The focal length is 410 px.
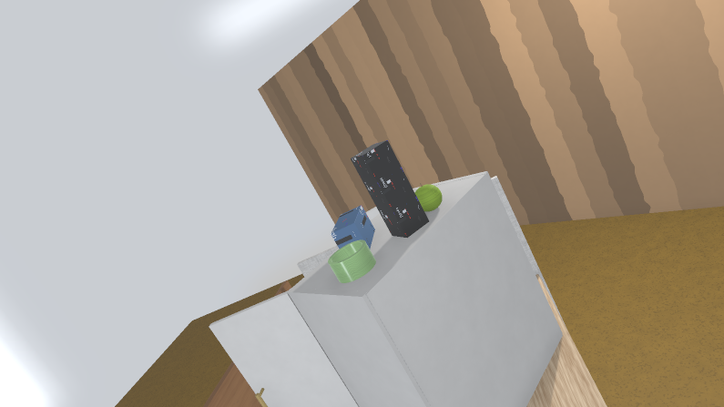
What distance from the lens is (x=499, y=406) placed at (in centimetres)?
95.0

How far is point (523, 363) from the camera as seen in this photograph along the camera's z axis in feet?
3.382

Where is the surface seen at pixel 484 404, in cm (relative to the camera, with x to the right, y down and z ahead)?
(27.2, 44.8, 91.9)

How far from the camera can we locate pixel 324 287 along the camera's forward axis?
886 mm

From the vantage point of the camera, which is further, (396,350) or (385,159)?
(385,159)

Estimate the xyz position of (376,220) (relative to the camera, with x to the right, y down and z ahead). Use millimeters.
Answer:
(39, 49, 1143)

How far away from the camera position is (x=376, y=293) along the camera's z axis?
77.0cm

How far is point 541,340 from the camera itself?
109.7cm

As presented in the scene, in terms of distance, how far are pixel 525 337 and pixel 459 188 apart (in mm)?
411

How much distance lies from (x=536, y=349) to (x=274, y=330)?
67.6 centimetres

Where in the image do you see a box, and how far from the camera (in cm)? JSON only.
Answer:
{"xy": [390, 189], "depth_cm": 89.1}

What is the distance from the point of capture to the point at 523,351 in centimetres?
103.8

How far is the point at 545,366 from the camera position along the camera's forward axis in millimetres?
1093

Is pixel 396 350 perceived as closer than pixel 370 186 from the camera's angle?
Yes

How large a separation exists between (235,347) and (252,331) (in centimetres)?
7.4

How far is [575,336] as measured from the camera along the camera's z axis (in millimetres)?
2376

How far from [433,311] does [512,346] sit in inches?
11.61
